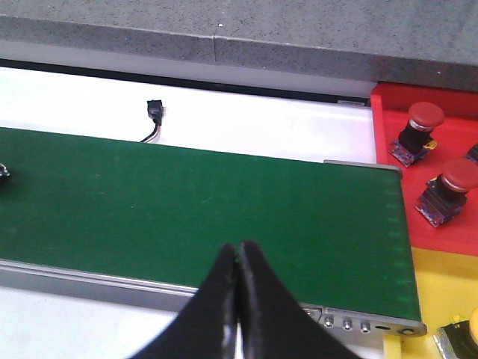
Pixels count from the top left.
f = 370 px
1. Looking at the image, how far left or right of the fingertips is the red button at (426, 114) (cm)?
20.4 right
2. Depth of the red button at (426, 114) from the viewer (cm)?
40.9
